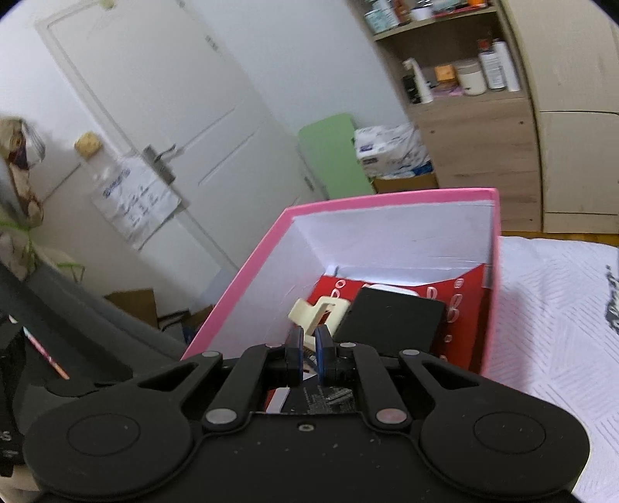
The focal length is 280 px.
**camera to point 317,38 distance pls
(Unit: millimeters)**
1048 millimeters

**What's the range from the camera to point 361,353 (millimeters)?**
91 millimeters

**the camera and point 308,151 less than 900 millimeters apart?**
no

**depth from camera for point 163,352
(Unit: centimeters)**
75 centimeters

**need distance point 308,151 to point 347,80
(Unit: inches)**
20 inches

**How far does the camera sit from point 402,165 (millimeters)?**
1193 millimeters

